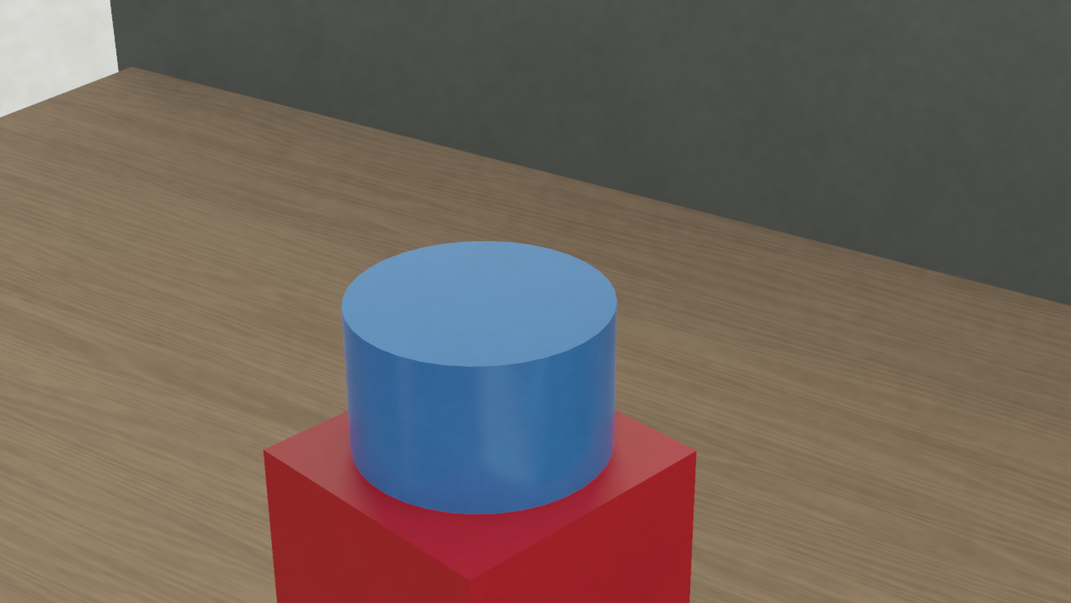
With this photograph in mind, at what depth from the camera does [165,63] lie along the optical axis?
0.999m

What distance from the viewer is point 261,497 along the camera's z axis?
0.606 metres

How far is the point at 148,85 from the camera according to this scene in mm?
987

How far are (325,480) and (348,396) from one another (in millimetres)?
13

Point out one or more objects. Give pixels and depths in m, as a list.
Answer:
- cylinder (480, 375): 0.236 m

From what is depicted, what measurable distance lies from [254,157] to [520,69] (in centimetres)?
14.9

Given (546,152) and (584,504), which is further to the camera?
(546,152)

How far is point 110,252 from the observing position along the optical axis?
787 mm

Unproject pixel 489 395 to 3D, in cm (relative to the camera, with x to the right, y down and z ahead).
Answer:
(-0.6, 1.3, 23.8)

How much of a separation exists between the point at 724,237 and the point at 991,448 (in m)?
0.203

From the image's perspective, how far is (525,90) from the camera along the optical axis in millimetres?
858

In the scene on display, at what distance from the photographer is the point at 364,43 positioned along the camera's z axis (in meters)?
0.906

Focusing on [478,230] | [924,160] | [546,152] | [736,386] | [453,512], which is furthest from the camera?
[546,152]

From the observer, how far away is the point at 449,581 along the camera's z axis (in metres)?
0.236

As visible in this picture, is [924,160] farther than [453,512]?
Yes

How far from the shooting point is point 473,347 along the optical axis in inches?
9.46

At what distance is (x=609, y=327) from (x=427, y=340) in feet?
0.087

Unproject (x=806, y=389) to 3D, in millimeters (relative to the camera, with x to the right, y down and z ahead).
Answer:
(107, 34, 673)
